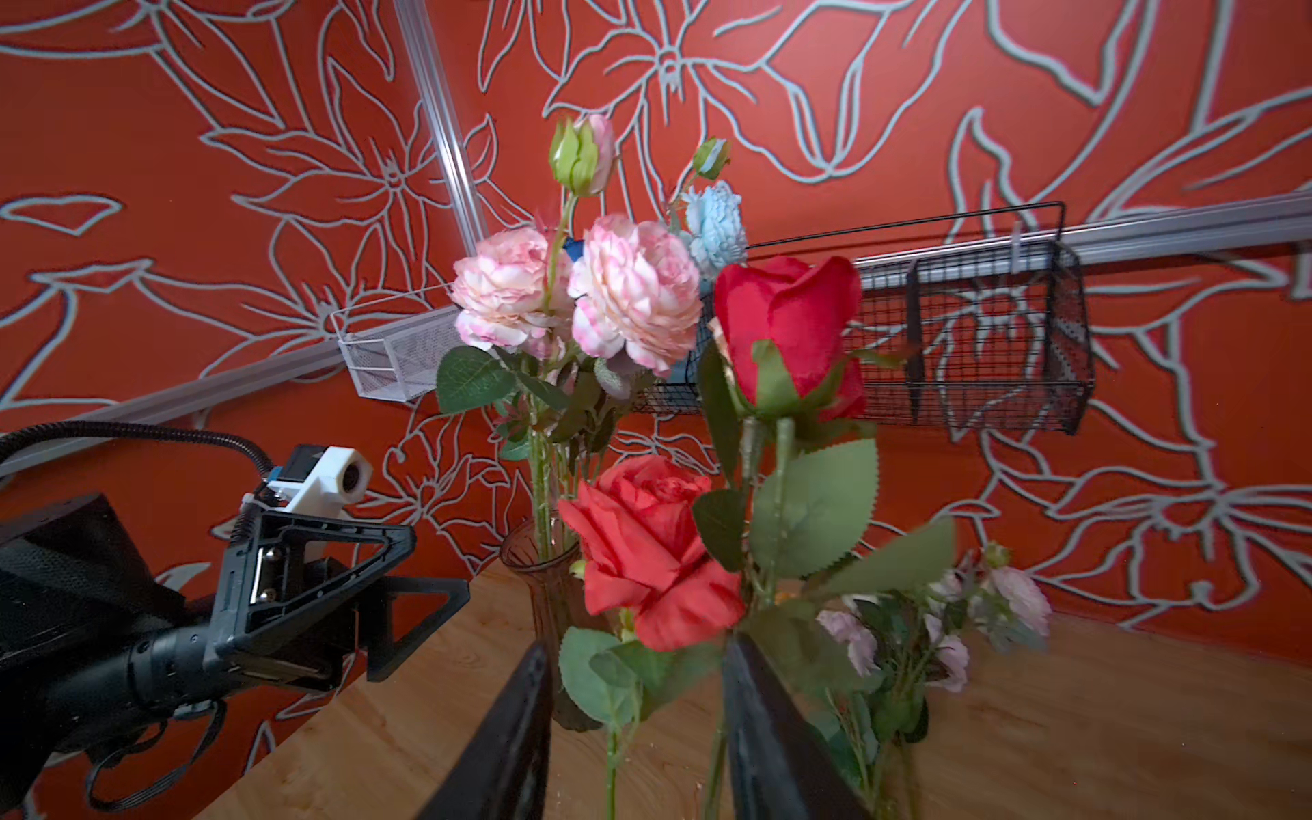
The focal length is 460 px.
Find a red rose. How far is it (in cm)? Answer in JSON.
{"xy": [786, 303], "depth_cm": 16.3}
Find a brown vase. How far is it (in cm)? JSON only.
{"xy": [553, 588], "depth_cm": 47.1}
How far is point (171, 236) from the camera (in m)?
0.55
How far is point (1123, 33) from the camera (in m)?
0.37
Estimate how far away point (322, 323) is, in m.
0.68
